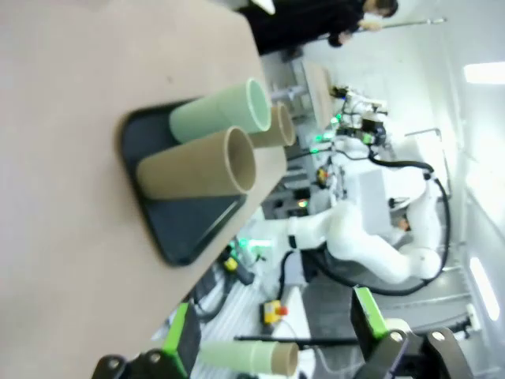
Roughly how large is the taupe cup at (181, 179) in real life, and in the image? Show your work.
True size ≈ 16.7 cm
Edges: (143, 193), (253, 155)
Apparent size = √((253 - 143)² + (193 - 155)²) = 116 px
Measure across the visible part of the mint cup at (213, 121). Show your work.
True size ≈ 17.5 cm
Edges: (174, 138), (268, 100)
Apparent size = √((268 - 174)² + (138 - 100)²) = 101 px
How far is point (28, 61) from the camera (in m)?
0.239
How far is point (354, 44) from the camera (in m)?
4.166
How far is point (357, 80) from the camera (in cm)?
431.4
